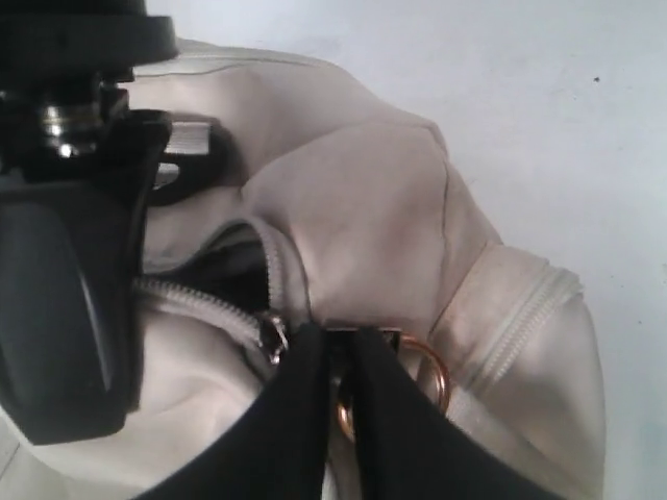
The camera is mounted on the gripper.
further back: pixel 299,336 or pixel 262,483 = pixel 299,336
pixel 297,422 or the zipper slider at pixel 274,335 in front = pixel 297,422
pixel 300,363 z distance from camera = 9.7 centimeters
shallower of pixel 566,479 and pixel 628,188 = pixel 566,479
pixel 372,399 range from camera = 8.9 centimeters
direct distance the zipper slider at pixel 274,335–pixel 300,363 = 2.8 centimeters
